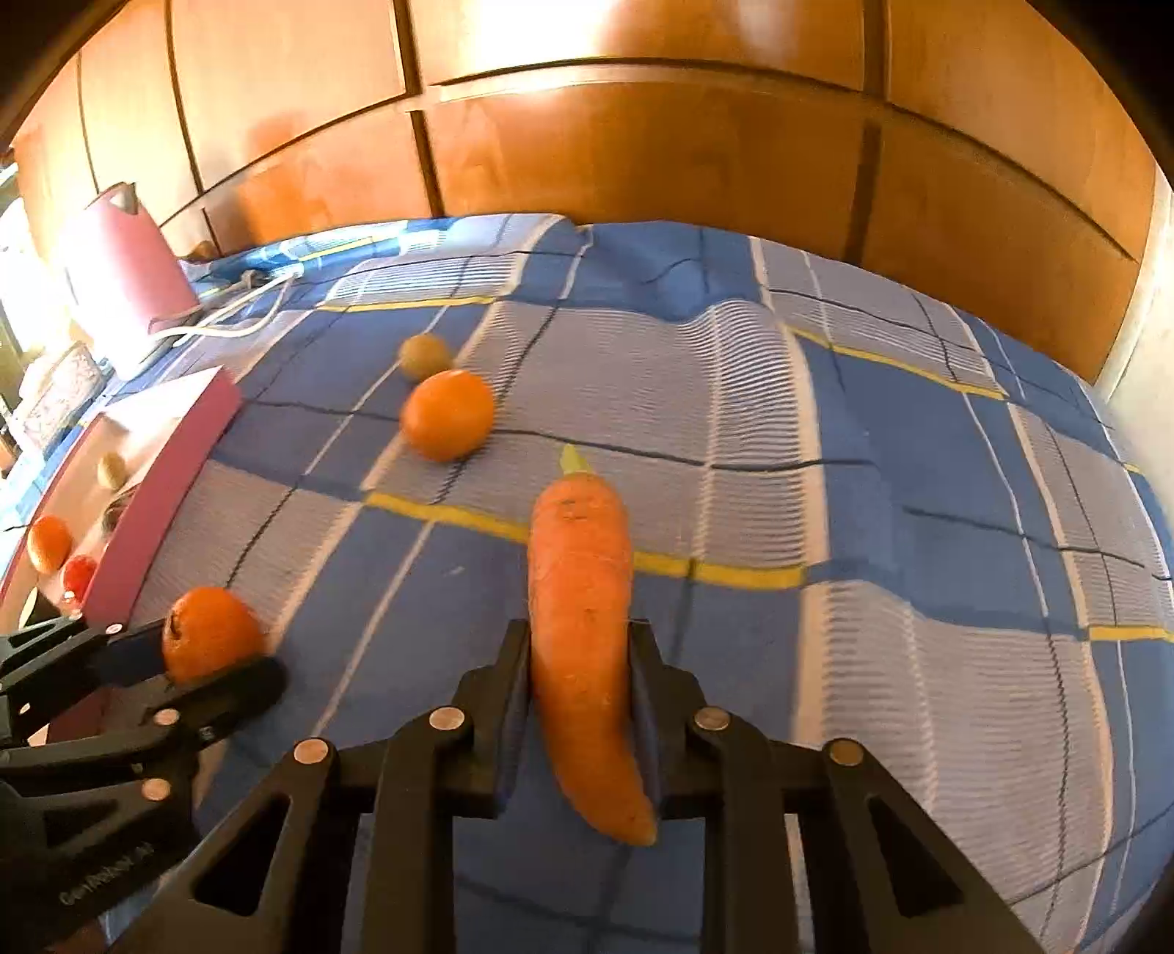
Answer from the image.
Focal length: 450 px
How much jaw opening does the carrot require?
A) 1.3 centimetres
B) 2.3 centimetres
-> B
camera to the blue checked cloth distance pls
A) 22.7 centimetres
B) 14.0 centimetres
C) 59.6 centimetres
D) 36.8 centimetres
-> B
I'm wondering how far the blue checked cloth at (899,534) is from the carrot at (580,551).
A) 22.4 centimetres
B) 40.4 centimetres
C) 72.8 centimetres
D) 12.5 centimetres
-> D
